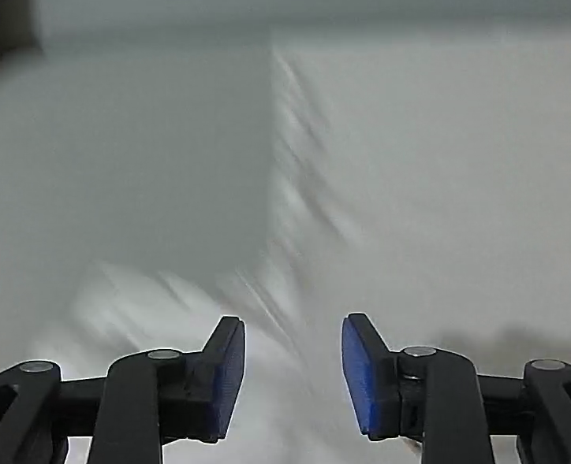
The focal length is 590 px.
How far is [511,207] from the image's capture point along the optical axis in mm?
369

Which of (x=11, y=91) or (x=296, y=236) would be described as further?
(x=11, y=91)

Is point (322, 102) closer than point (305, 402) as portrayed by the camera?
No

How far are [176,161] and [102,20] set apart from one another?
0.303 m

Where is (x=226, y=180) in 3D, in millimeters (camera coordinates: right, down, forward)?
(-43, -37, 428)

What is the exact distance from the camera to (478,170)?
40.0 centimetres

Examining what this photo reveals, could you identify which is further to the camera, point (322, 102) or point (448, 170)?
point (322, 102)

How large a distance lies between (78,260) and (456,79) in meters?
0.344

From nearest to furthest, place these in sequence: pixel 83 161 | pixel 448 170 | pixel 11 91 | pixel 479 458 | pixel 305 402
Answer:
pixel 479 458, pixel 305 402, pixel 448 170, pixel 83 161, pixel 11 91

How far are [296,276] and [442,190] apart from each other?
0.122 metres

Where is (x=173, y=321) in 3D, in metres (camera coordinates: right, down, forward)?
(-0.066, 0.053, 0.338)

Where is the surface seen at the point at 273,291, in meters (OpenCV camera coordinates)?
(-0.007, 0.035, 0.345)

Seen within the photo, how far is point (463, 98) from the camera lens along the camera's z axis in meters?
0.464

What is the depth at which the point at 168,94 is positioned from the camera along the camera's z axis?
52.6 centimetres

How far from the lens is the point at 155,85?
542 millimetres

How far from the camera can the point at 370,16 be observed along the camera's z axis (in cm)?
58.0

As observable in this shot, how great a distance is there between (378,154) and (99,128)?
24.9 cm

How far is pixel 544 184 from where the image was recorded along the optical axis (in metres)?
0.380

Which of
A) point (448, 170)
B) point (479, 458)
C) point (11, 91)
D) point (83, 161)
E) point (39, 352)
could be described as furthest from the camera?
point (11, 91)

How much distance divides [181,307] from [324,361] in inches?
3.74

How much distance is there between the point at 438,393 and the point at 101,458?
0.052 metres

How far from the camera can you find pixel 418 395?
3.86 inches

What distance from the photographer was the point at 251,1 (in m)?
0.598
